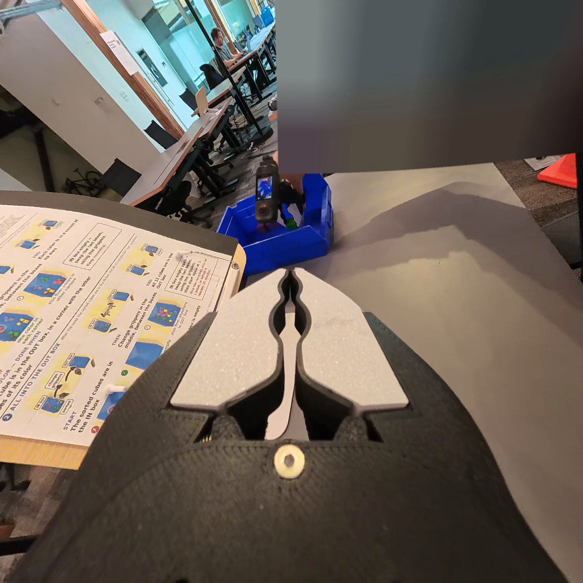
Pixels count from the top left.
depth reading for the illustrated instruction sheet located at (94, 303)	307 mm
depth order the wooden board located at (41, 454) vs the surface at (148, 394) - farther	the wooden board located at (41, 454)
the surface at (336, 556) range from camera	38 mm
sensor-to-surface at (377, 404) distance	63 mm
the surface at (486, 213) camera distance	426 mm
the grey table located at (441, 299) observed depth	380 mm
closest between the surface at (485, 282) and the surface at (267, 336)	the surface at (267, 336)
